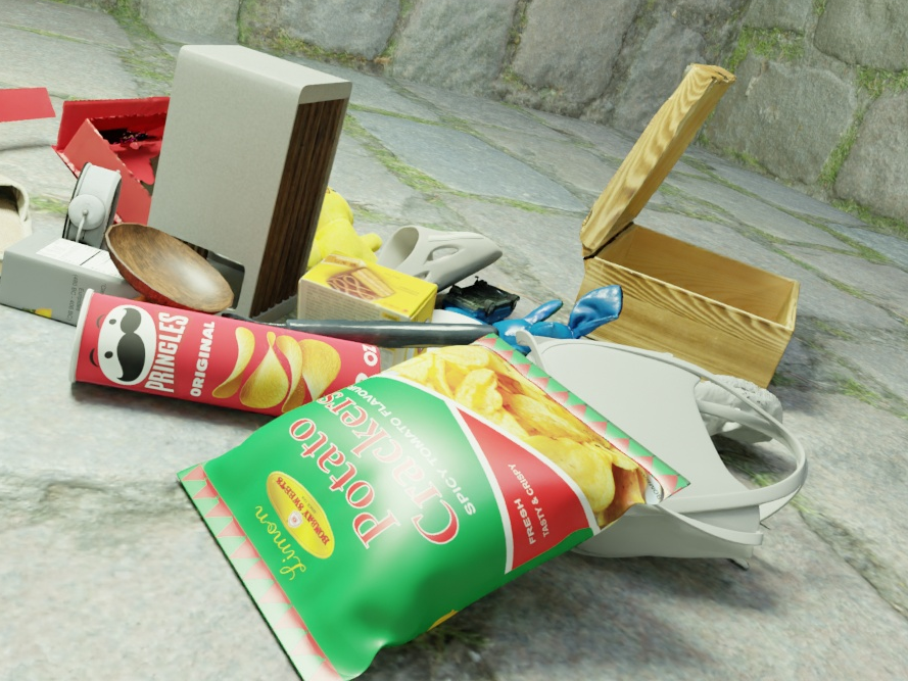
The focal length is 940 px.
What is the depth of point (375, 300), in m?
0.787
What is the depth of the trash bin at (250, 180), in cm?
85.4
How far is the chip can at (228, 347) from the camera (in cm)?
70.3
